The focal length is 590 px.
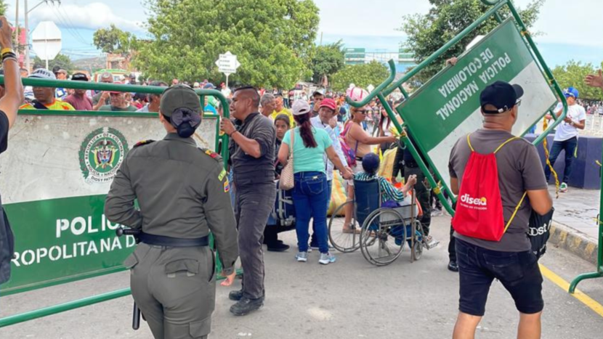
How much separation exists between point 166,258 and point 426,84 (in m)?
3.25

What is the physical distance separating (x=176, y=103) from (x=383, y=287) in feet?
11.0

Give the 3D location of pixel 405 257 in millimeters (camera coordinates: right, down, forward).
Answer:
(1196, 1008, 6752)

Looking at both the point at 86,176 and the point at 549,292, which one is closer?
the point at 86,176

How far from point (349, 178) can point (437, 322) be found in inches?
92.4

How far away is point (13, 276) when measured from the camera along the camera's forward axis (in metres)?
3.78

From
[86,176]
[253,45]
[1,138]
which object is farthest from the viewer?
[253,45]

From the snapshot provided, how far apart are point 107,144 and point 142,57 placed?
2950cm

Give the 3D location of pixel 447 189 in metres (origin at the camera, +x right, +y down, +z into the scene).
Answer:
(1.34, 0.19, 5.44)

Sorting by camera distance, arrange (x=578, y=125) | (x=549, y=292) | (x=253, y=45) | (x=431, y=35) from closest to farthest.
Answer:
(x=549, y=292) < (x=578, y=125) < (x=431, y=35) < (x=253, y=45)

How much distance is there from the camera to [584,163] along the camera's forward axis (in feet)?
37.1

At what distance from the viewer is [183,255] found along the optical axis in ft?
9.39

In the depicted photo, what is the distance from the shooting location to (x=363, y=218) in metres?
6.51

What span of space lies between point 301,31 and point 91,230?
131 feet

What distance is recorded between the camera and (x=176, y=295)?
9.20ft

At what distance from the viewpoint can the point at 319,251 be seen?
21.9ft

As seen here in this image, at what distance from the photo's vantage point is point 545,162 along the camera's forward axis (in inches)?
462

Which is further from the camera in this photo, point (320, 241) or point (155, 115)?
point (320, 241)

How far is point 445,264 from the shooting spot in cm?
642

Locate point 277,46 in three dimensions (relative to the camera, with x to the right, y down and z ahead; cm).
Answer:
(-130, -660, 3186)

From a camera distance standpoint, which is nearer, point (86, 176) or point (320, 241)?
point (86, 176)

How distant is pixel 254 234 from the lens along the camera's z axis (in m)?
4.83

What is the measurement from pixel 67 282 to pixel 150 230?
4.93ft
